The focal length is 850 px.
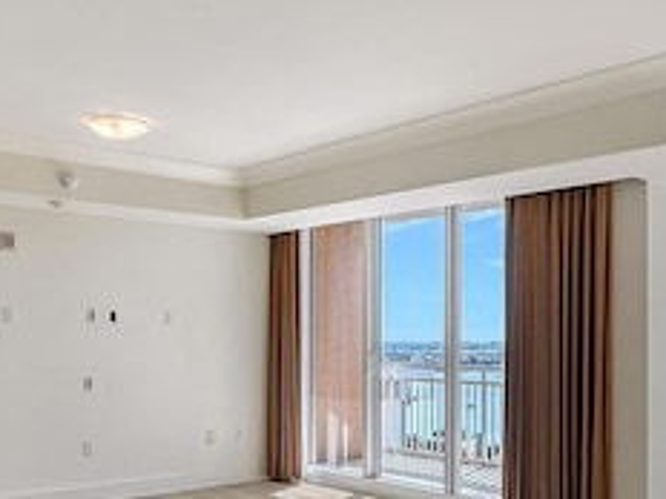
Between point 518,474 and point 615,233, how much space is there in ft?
5.77

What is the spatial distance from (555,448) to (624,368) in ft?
2.38

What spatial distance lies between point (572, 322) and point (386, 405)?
93.3 inches

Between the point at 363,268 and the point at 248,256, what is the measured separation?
117 cm

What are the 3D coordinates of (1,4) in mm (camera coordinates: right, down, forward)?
(-1363, -1003, 3781)

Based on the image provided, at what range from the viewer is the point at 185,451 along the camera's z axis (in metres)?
7.43

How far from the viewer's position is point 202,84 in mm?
4831

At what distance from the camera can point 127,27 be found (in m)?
4.00

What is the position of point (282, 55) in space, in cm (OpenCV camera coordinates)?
(-23, -93, 431)

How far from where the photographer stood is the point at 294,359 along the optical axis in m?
7.74

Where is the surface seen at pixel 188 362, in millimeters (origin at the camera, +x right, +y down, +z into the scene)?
(-1248, 1019, 7531)

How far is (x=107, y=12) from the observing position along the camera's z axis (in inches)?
151

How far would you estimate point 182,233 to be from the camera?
7.62 meters

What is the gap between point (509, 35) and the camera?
3.94 metres

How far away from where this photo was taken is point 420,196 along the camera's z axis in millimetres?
5965

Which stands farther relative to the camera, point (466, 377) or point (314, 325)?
point (314, 325)

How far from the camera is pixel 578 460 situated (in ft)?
17.5

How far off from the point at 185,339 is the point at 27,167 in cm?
209

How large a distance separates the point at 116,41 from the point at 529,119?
2.32 m
